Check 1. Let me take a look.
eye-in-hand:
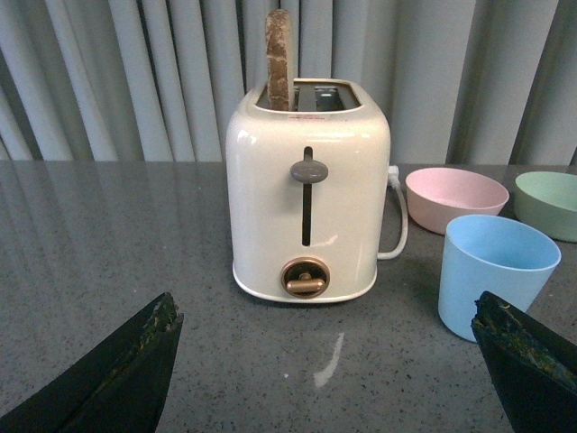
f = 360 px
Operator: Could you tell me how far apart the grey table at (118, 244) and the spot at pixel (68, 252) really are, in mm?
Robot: 53 millimeters
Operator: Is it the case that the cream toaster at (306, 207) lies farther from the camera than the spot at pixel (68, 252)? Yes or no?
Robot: no
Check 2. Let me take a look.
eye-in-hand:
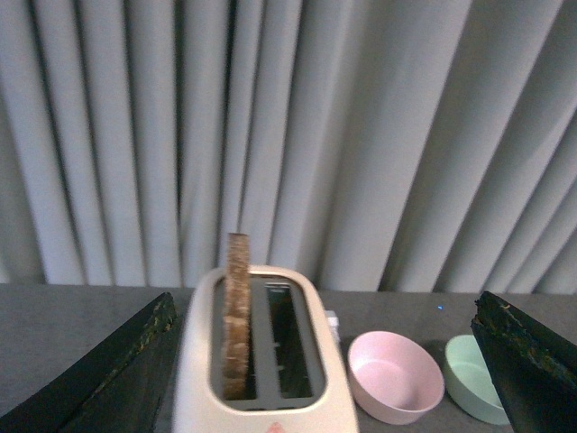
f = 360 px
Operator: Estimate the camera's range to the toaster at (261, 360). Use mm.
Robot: 289 millimeters
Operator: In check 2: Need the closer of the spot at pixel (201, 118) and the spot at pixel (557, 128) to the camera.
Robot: the spot at pixel (201, 118)
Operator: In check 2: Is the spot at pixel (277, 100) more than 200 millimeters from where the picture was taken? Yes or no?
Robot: yes
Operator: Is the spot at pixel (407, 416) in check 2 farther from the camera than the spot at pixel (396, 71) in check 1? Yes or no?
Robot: no
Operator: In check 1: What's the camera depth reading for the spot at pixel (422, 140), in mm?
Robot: 619 millimeters
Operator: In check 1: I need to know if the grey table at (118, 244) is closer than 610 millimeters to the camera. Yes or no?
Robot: yes
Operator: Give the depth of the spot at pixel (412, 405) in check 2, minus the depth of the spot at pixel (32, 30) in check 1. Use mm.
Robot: -108 millimeters
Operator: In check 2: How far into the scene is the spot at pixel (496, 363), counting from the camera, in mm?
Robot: 89 millimeters
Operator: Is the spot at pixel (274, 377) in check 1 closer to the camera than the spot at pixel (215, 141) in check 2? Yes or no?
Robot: yes
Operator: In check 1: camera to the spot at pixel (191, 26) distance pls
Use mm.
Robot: 521 millimeters
